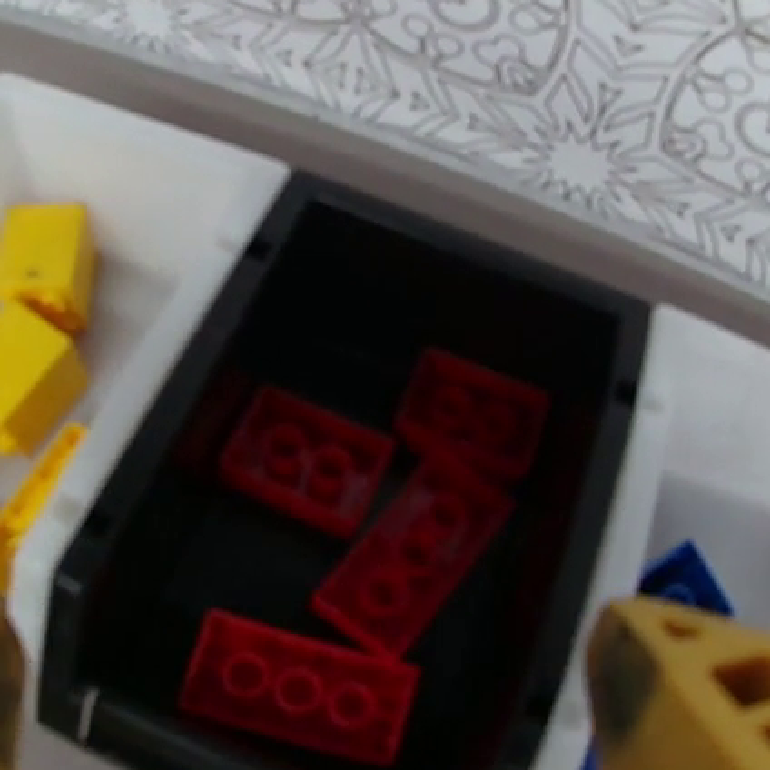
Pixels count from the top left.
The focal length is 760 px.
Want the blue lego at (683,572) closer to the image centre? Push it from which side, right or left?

right

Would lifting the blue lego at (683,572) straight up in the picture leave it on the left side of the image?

no

